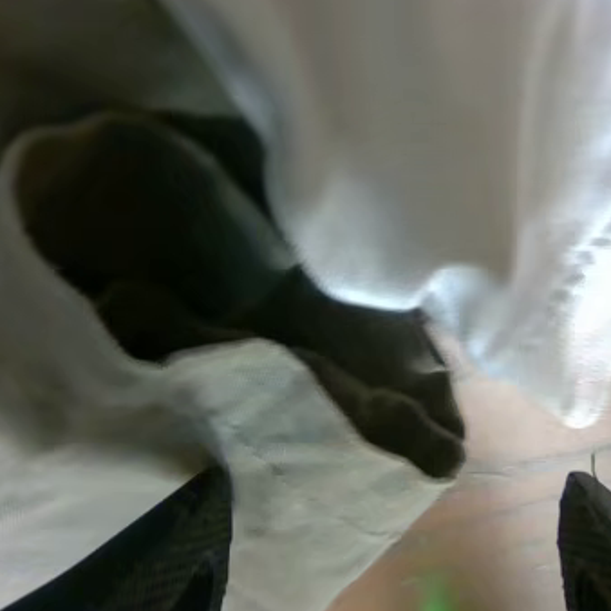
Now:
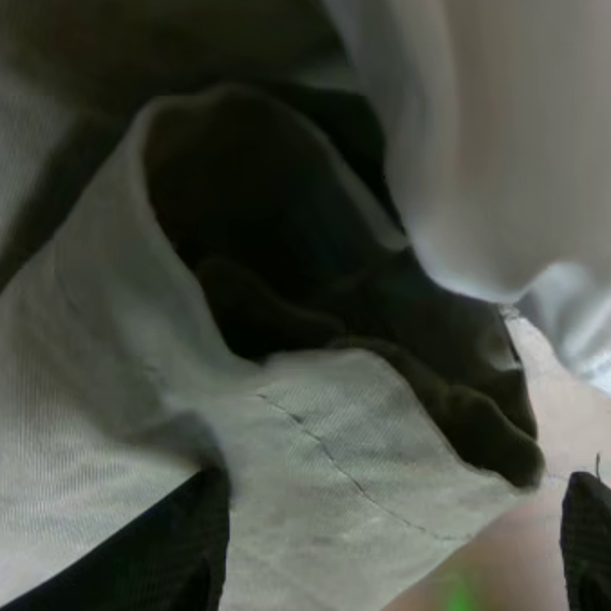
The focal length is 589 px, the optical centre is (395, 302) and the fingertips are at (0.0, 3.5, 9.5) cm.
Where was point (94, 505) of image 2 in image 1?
[22, 535]
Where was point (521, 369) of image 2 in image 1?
[445, 372]
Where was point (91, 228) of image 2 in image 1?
out of view
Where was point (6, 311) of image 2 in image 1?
out of view
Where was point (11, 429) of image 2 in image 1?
out of view
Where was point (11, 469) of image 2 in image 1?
out of view
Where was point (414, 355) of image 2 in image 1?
[334, 362]
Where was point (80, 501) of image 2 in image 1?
[7, 532]
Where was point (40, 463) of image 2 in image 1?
out of view
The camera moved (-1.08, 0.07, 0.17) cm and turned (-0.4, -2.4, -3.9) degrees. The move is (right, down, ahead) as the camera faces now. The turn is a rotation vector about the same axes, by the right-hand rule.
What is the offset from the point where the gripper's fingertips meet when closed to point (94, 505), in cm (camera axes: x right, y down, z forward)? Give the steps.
Match in image 1: (22, 535)
Lens distortion: small
Corrected for the turn = (22, 535) rotated by (0.4, 2.4, 3.9) degrees = (42, 500)
Parallax in x = 42 - 94 = -52 px
Pixels from centre = 42 - 395 = -353 px
Depth = (focal length * move right - pixels from centre * move ahead) / parallax = (589 * (-1.08) - (-353) * 0.17) / (-52) = (-636.12 - (-60.01)) / (-52) = -576.11 / (-52) = 11.1 cm
Right of the camera = (x - centre x) * depth / focal length = (94 - 395) * 11.1 / 589 = -5.7 cm
Down from the camera = (y - centre y) * depth / focal length = (505 - 302) * 11.1 / 589 = 3.8 cm
From the fingertips = (right, down, depth) - fingertips = (-5.7, 3.8, 11.1) - (0.0, 3.5, 9.5) = (-5.7, 0.3, 1.6) cm
Would closing now pinch that exact spot? no
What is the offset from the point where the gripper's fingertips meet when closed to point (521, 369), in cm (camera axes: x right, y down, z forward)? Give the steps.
Match in image 1: (445, 372)
Lens distortion: small
Corrected for the turn = (445, 372) rotated by (0.4, 2.4, 3.9) degrees = (465, 372)
Parallax in x = 465 - 521 = -56 px
Pixels from centre = 465 - 395 = 70 px
Depth = (focal length * move right - pixels from centre * move ahead) / parallax = (589 * (-1.08) - 70 * 0.17) / (-56) = (-636.12 - 11.9) / (-56) = -648.02 / (-56) = 11.6 cm
Right of the camera = (x - centre x) * depth / focal length = (521 - 395) * 11.6 / 589 = 2.5 cm
Down from the camera = (y - centre y) * depth / focal length = (369 - 302) * 11.6 / 589 = 1.3 cm
From the fingertips = (right, down, depth) - fingertips = (2.5, 1.3, 11.6) - (0.0, 3.5, 9.5) = (2.5, -2.2, 2.1) cm
Would closing now pinch that exact spot? no
